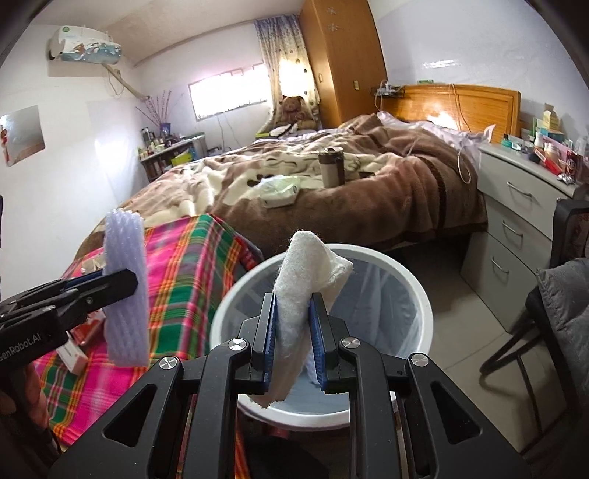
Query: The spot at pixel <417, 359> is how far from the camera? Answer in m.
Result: Roughly 0.063 metres.
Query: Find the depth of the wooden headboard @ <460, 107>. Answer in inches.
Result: Roughly 31.6 inches.
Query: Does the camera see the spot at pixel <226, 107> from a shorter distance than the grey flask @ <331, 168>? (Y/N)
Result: N.
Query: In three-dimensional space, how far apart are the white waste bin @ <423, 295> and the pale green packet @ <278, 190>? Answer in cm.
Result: Roughly 50.7 centimetres.
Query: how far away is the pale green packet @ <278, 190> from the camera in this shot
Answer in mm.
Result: Roughly 637 millimetres.
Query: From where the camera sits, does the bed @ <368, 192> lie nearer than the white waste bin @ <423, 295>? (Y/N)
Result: N.
